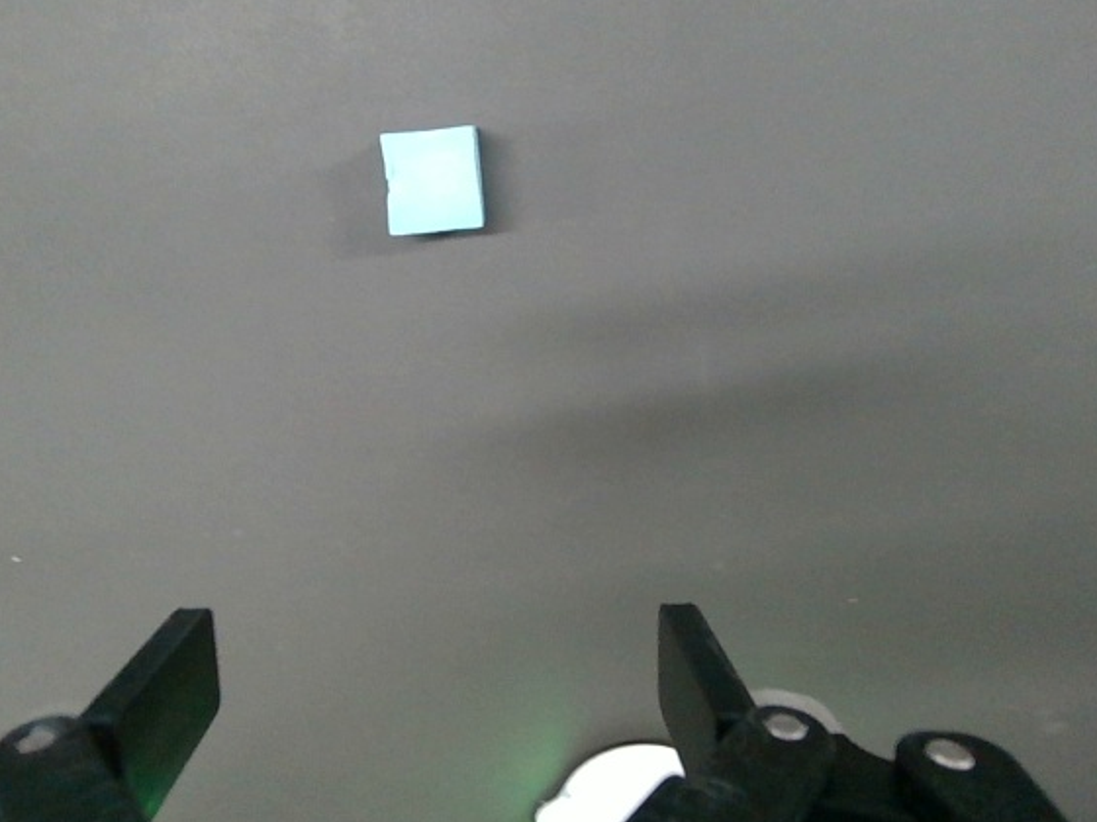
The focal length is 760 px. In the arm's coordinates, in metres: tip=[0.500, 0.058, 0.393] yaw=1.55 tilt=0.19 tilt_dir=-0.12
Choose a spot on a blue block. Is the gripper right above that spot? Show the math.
Blue block: at (431, 165)
Going straight down, the gripper lands at: (483, 303)
Offset right in the image ≈ -0.028 m
Offset up in the image ≈ 0.098 m
Image right, in the arm's axes = (cos(yaw), sin(yaw)) = (cos(1.55), sin(1.55)) = (0.021, 1.000)
Image up, in the arm's axes = (-sin(yaw), cos(yaw)) = (-1.000, 0.021)
Move = offset right × image right + offset up × image up = -0.028 × (0.021, 1.000) + 0.098 × (-1.000, 0.021) = (-0.099, -0.026) m
New position = tip + move = (0.500, 0.058) + (-0.099, -0.026) = (0.401, 0.032) m
Distance to move = √((-0.099)² + (-0.026)²) = 0.102 m
Lined up (within 0.02 m)? 0.102 ≥ 0.02, so no
